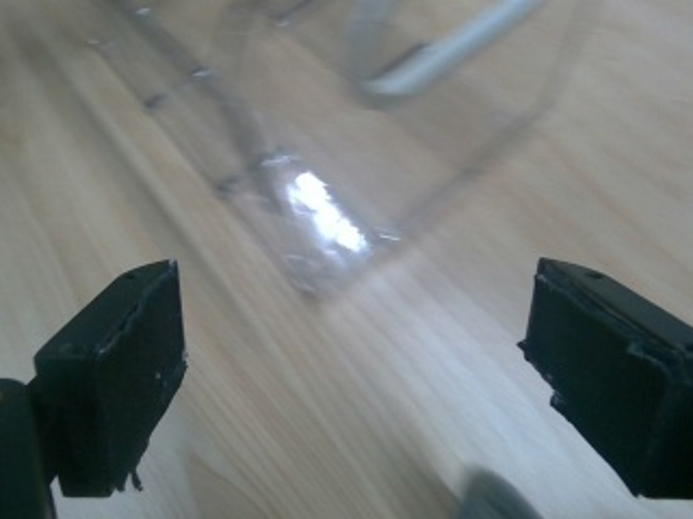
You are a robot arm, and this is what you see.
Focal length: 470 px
please estimate depth for the point at <282, 357> Somewhere near 7.8in.
I'd like to know how much farther the point at <364, 334> is than the point at <661, 336> from where the camera is. The gap is 5.2in.
Depth reading at the point at <477, 329>? It's about 7.8in away.
